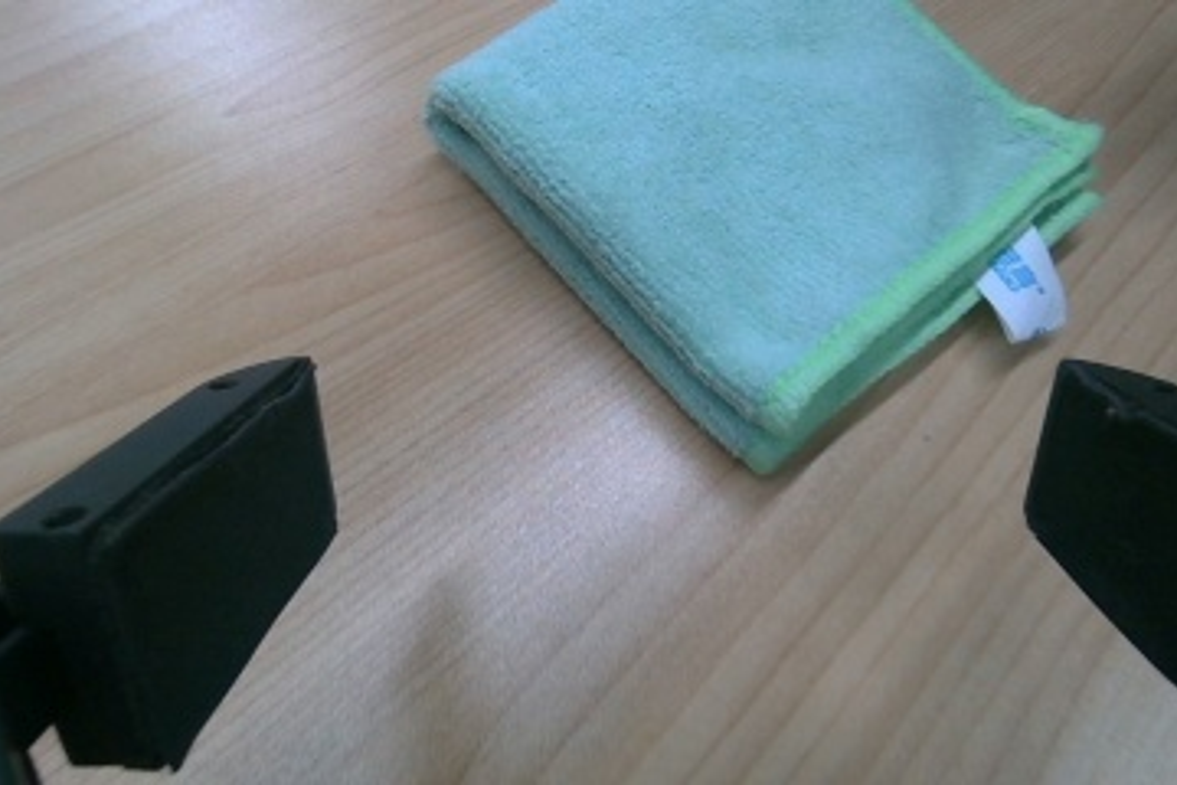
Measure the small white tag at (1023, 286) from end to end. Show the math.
Real span ≈ 2.0 cm
Opposite edges: (1004, 251), (1049, 331)
Span in pixels = √((1049 − 1004)² + (331 − 251)²) = 92 px
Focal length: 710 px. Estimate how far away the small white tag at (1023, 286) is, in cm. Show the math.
Distance = focal length × real span / span in pixels = 710 × 2.0 / 92 = 15.4 cm
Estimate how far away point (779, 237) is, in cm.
14.7
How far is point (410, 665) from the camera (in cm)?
12.5
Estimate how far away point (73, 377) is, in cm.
14.8
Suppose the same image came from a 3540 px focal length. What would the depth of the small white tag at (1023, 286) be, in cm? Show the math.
Distance = focal length × real span / span in pixels = 3540 × 2.0 / 92 = 77.0 cm
